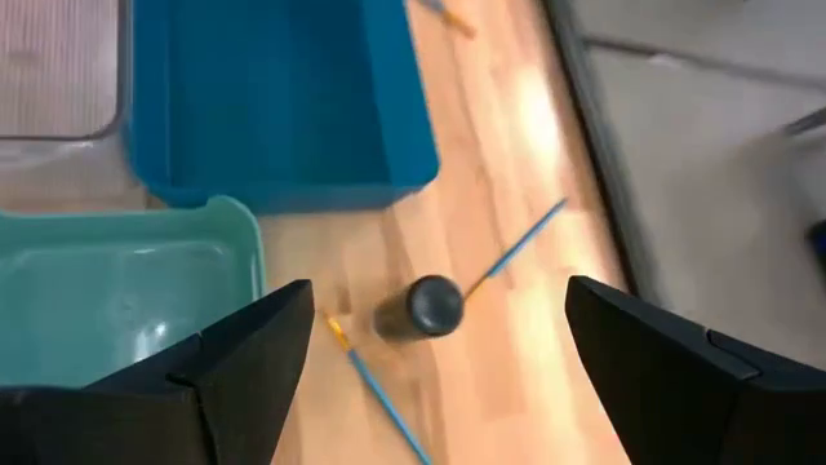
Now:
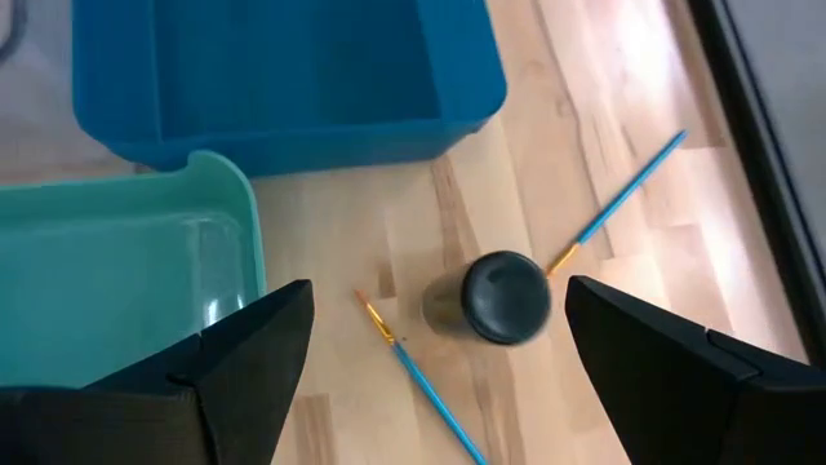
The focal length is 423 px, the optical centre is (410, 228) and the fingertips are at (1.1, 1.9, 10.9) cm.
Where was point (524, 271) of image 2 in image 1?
[451, 290]
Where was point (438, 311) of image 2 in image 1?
[384, 323]
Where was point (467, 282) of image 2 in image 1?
[410, 295]
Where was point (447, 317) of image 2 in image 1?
[391, 326]
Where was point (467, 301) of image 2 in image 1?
[411, 307]
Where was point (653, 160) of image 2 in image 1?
[544, 219]
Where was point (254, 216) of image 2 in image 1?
[259, 246]
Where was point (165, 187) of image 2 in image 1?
[184, 221]
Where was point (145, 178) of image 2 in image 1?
[169, 213]
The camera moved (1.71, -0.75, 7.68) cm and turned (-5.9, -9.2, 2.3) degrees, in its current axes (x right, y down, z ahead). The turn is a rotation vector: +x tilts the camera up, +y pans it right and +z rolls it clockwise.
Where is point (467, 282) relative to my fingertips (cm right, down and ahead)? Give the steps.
In image 1: (410, 295)
Lens distortion: small
Without the rotation = (410, 295) rotated by (5.9, 9.2, -2.3) degrees = (480, 250)
Disparity in y = 250 - 282 = -32 px
Pixels from centre = 250 - 228 = 22 px
Depth = (focal length * move down - pixels from centre * move ahead) / disparity = (423 * (-0.75) - 22 * 7.68) / (-32) = (-317.25 - 168.96) / (-32) = -486.21 / (-32) = 15.2 cm
Right of the camera = (x - centre x) * depth / focal length = (467 - 410) * 15.2 / 423 = 2.0 cm
Down from the camera = (y - centre y) * depth / focal length = (282 - 228) * 15.2 / 423 = 1.9 cm
From the fingertips = (right, down, depth) - fingertips = (2.0, 1.9, 15.2) - (1.1, 1.9, 10.9) = (0.9, 0.0, 4.3) cm
Is that point where the fingertips would close? no
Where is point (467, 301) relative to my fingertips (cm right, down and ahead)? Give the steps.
In image 1: (411, 307)
Lens distortion: small
Without the rotation = (411, 307) rotated by (5.9, 9.2, -2.3) degrees = (481, 262)
Disparity in y = 262 - 301 = -39 px
Pixels from centre = 262 - 228 = 34 px
Depth = (focal length * move down - pixels from centre * move ahead) / disparity = (423 * (-0.75) - 34 * 7.68) / (-39) = (-317.25 - 261.12) / (-39) = -578.37 / (-39) = 14.8 cm
Right of the camera = (x - centre x) * depth / focal length = (467 - 410) * 14.8 / 423 = 2.0 cm
Down from the camera = (y - centre y) * depth / focal length = (301 - 228) * 14.8 / 423 = 2.6 cm
From the fingertips = (right, down, depth) - fingertips = (2.0, 2.6, 14.8) - (1.1, 1.9, 10.9) = (0.9, 0.7, 3.9) cm
Is that point where the fingertips would close? no
